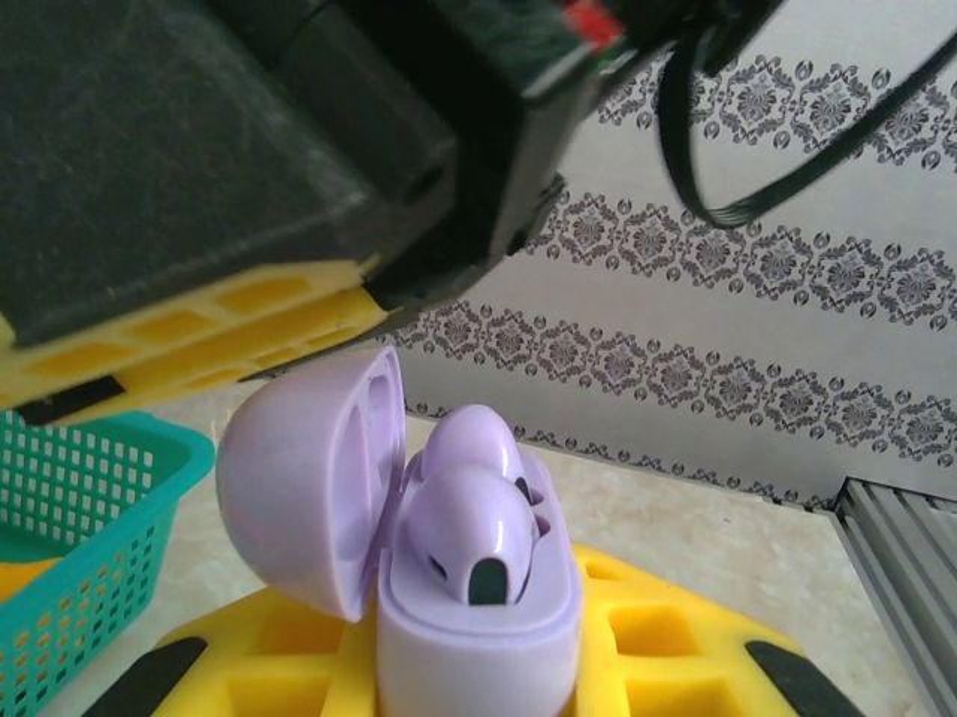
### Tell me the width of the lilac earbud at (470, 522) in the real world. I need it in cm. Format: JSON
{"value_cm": 1.3}

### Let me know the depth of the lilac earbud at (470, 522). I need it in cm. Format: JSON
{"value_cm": 5.4}

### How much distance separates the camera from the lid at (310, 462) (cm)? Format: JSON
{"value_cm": 5.5}

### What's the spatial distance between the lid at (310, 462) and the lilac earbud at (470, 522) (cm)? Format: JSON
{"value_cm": 1.6}

